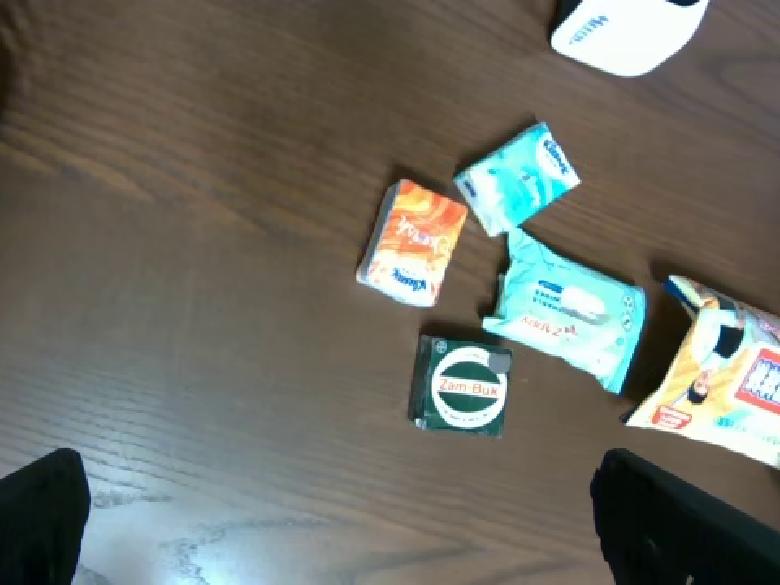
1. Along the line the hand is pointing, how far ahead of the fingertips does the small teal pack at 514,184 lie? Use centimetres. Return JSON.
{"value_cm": 29.3}
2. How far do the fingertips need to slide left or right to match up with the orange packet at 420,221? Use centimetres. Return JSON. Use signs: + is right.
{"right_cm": 5.6}
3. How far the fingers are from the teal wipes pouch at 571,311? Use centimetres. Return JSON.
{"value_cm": 32.2}
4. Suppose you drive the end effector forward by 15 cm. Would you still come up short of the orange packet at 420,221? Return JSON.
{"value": true}
